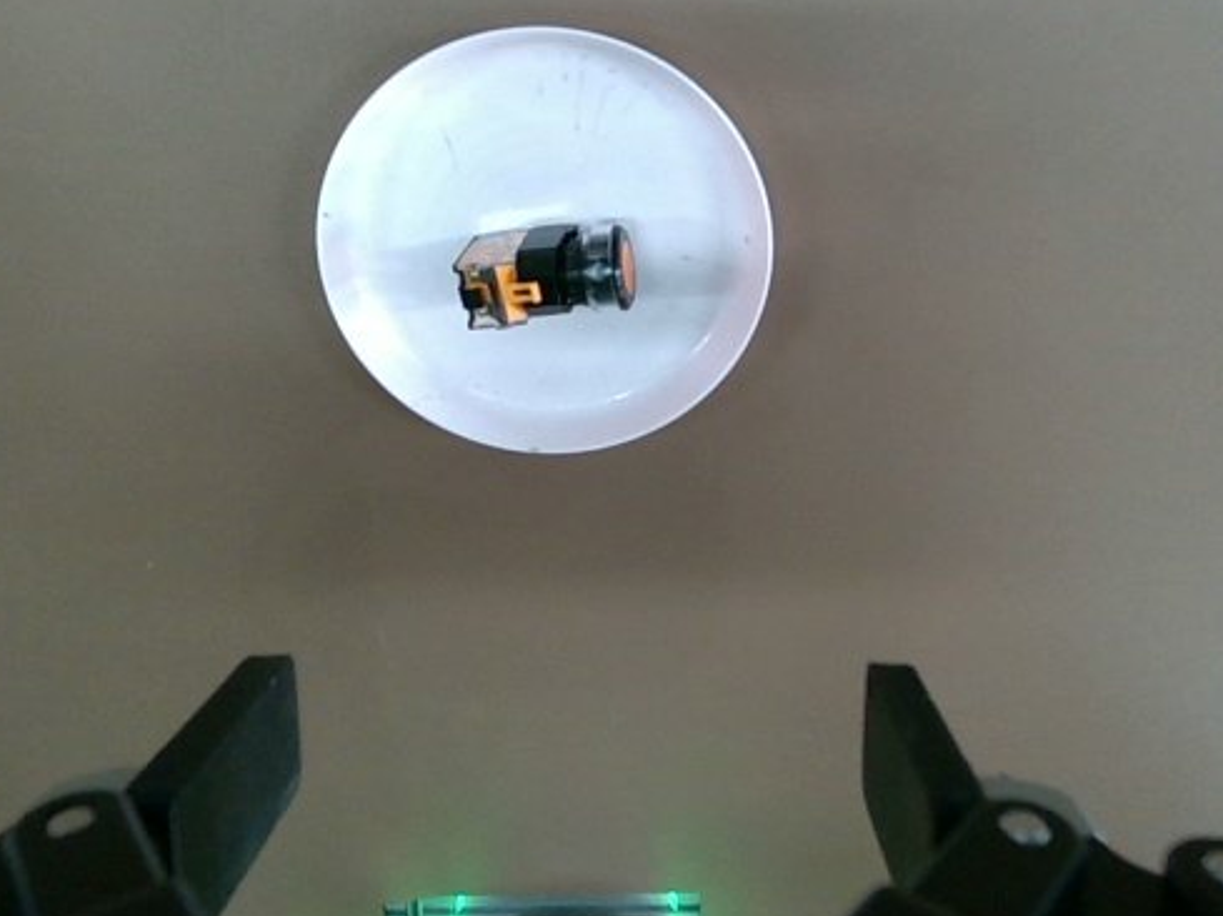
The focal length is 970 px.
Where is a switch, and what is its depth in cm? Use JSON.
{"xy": [546, 276], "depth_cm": 37.5}
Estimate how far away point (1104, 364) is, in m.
0.445
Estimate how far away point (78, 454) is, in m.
0.448
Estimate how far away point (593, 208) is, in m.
0.403
